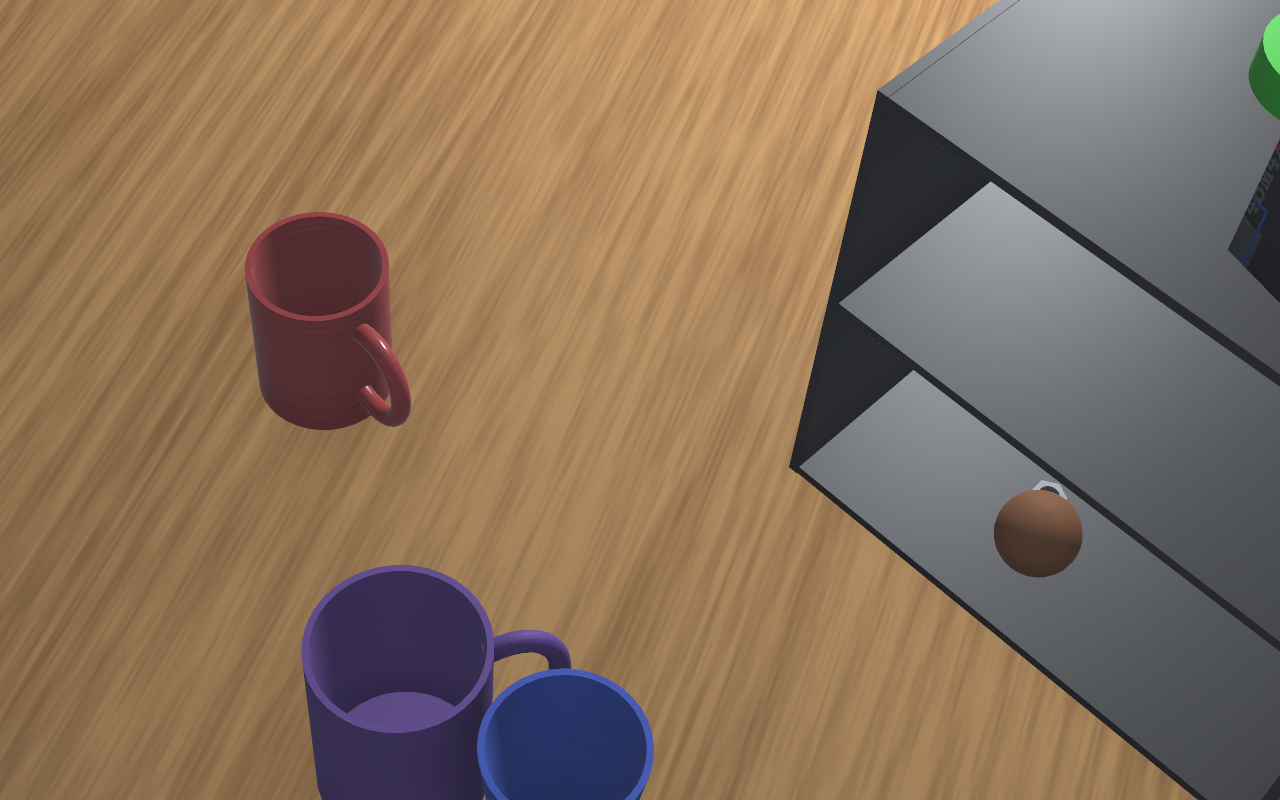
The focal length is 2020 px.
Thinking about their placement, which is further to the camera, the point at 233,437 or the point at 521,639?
the point at 233,437

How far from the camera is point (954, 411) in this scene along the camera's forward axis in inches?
41.61

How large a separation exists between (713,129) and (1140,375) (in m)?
0.352

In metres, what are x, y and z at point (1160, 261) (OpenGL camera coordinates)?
(0.200, 0.053, -0.775)

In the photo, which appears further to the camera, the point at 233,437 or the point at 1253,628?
the point at 233,437

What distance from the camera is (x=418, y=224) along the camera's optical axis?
1.114 m

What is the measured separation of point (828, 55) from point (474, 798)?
1.756 ft

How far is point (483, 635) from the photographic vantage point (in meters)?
0.846

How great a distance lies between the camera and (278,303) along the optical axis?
40.58 inches

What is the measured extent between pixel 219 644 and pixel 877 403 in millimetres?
358

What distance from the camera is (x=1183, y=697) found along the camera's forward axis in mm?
965

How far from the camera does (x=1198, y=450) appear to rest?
0.888m

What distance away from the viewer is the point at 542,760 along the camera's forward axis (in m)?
0.877

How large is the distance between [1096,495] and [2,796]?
0.499 meters

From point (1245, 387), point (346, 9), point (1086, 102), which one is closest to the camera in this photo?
point (1086, 102)

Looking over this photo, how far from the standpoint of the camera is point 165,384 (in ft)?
3.401

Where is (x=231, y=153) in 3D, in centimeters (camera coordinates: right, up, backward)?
(-23.0, 13.9, -113.5)
